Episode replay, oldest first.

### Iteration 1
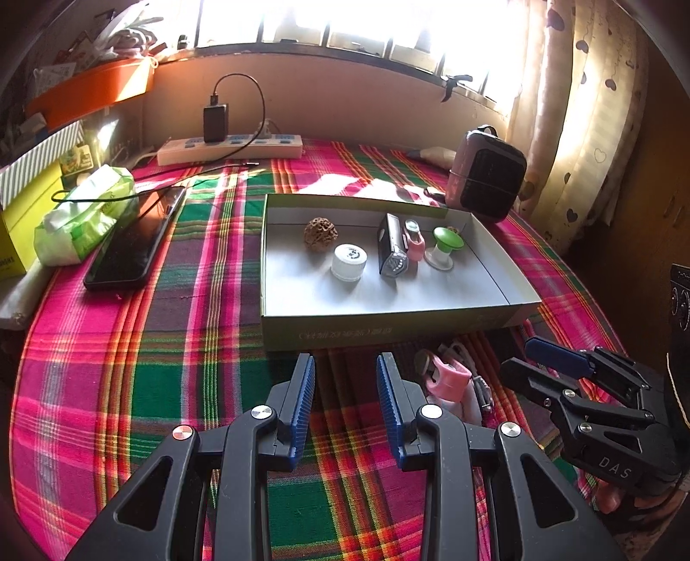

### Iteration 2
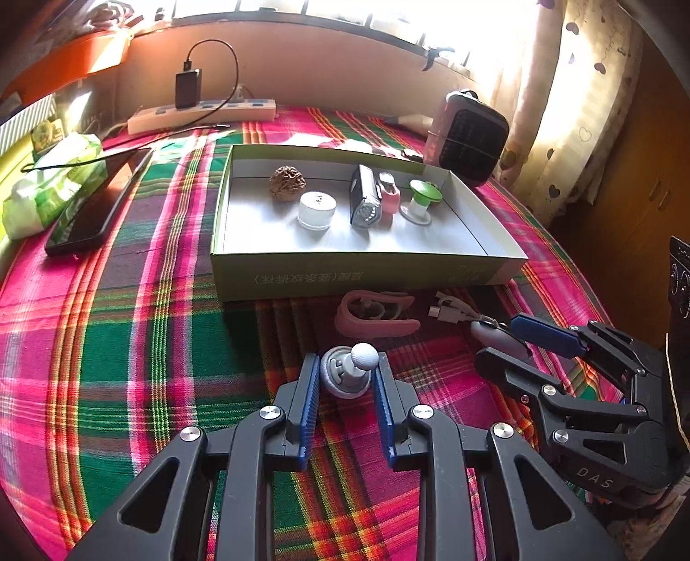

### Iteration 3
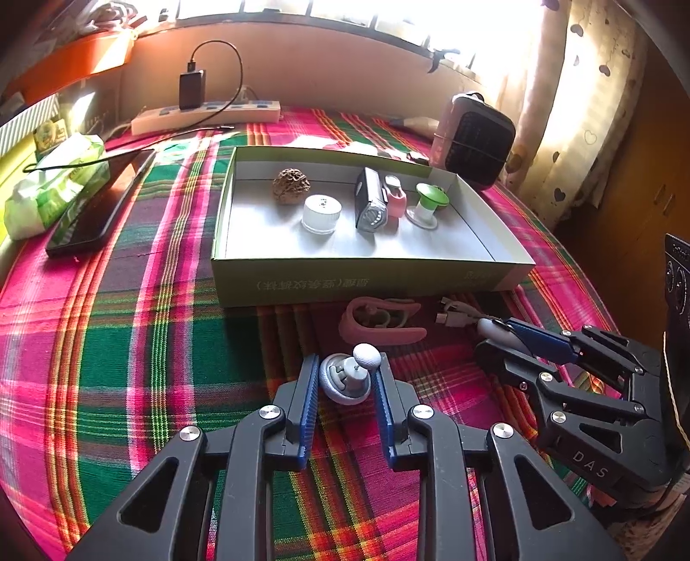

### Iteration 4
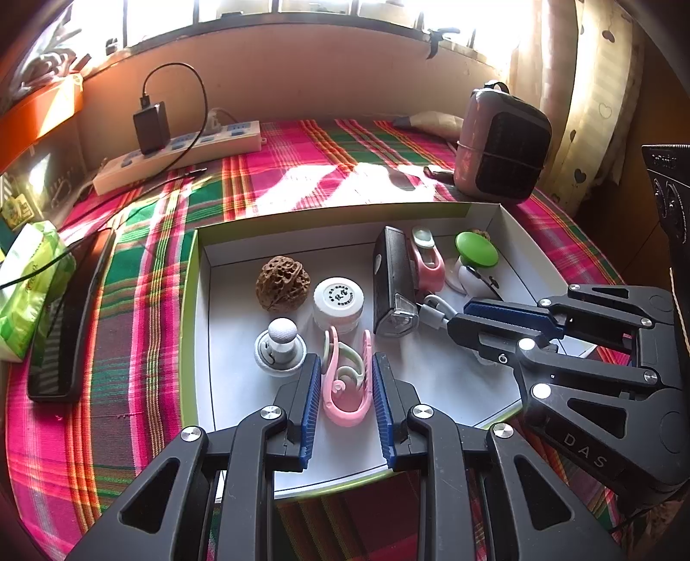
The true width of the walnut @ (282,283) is 0.03m.
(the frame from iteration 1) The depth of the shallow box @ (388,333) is 0.17m.
